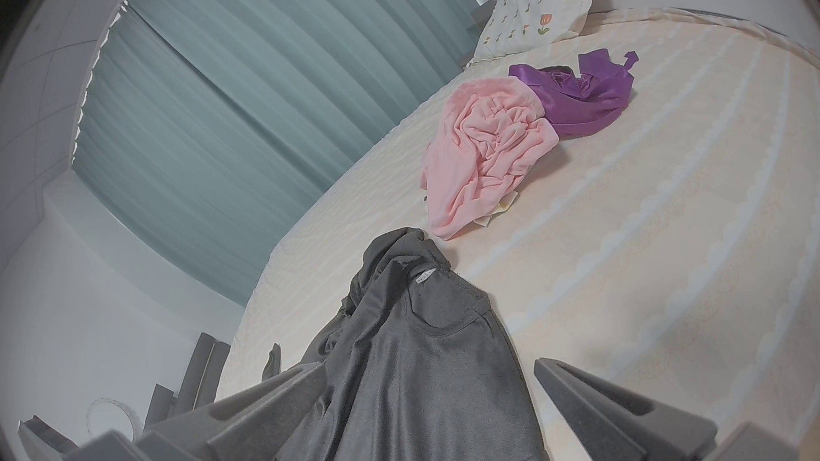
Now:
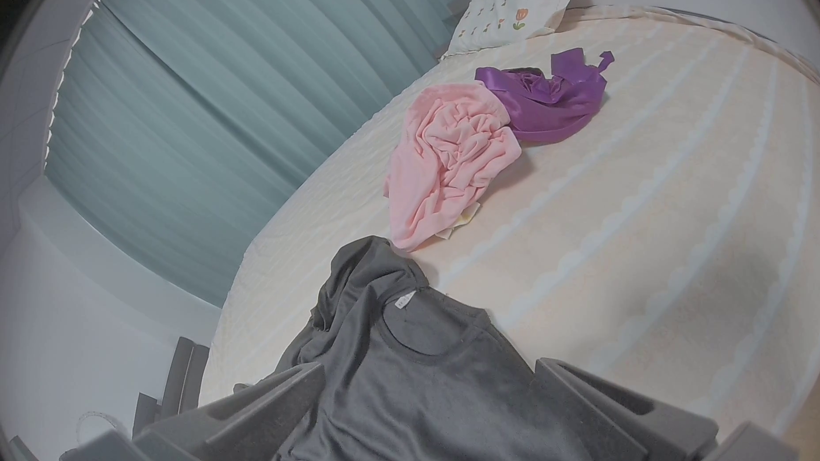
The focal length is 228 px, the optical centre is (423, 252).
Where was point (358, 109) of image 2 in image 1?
[386, 116]
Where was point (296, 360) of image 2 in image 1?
[323, 348]
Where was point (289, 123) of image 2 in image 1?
[318, 129]
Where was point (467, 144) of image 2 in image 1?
[505, 134]
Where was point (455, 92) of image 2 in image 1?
[491, 86]
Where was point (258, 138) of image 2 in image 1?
[287, 143]
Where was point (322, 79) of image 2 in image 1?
[351, 87]
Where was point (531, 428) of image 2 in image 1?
hidden
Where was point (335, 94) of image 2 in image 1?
[363, 101]
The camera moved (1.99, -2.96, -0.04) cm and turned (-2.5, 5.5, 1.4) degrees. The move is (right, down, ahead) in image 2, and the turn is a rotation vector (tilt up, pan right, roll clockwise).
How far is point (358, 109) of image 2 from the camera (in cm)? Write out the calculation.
In image 1: (386, 116)
Lens distortion: too large to triangulate
Estimated depth ~ 127.3 cm
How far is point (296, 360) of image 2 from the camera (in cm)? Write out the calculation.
In image 1: (323, 348)
Lens distortion: too large to triangulate
Estimated depth ~ 31.1 cm
